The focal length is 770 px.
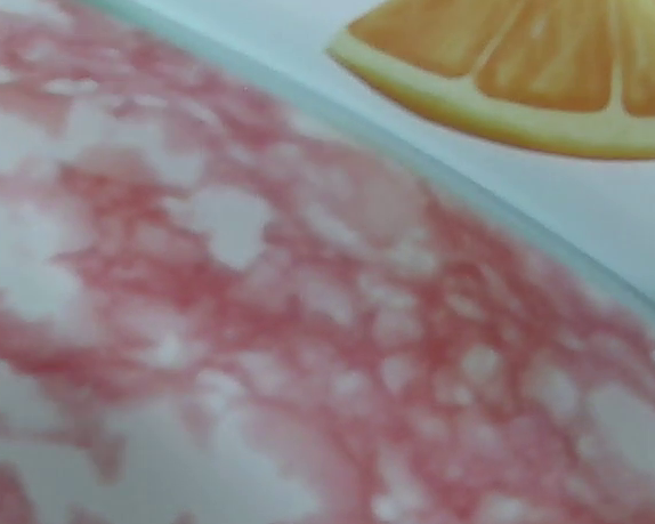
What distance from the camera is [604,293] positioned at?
387 mm

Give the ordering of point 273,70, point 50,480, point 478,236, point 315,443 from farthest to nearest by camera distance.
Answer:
point 273,70, point 478,236, point 315,443, point 50,480

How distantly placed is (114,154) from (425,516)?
9.21 inches

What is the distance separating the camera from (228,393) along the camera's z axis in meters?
0.327

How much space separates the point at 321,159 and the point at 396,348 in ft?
0.361

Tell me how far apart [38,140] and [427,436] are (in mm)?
245

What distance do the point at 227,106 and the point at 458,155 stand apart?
0.130 meters

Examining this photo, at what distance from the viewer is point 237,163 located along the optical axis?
15.28 inches

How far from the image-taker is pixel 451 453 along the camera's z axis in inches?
12.98

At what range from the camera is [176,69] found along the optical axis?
0.414m

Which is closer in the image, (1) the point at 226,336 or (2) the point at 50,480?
(2) the point at 50,480

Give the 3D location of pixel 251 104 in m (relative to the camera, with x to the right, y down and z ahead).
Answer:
(-0.040, -0.086, 0.409)

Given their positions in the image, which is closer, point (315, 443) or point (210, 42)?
point (315, 443)

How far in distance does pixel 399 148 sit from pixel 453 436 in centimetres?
16.8

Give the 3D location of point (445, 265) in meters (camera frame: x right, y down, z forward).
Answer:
(0.059, 0.001, 0.378)

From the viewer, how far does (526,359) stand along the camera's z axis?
0.360 metres

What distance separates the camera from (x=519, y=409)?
1.135ft

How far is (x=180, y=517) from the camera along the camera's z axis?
296 mm

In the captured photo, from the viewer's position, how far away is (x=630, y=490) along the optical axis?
33.5 centimetres

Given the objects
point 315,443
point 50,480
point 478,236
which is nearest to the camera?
point 50,480

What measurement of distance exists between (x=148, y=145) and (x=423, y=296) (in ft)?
0.522

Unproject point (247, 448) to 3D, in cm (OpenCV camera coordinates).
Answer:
(-3.3, 7.9, 31.6)
